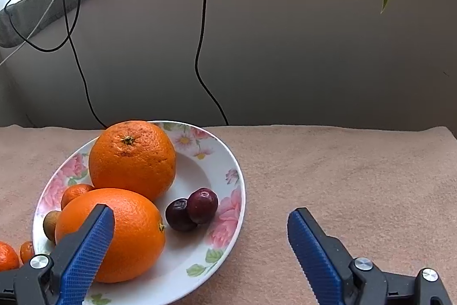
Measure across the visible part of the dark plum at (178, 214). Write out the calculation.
Physical size ≈ 2.3 cm
Edges: (173, 201), (185, 231)
Size in pixels = sqrt((185 - 173)^2 + (231 - 201)^2) = 32 px
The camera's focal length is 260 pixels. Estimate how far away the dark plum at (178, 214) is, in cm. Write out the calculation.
Distance = focal length * physical size / size in pixels = 260 * 2.3 / 32 = 18.7 cm
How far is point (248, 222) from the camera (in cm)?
19.0
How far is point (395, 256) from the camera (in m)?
0.138
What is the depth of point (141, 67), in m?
0.399
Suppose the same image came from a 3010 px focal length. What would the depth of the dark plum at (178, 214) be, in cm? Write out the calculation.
Distance = focal length * physical size / size in pixels = 3010 * 2.3 / 32 = 216.3 cm
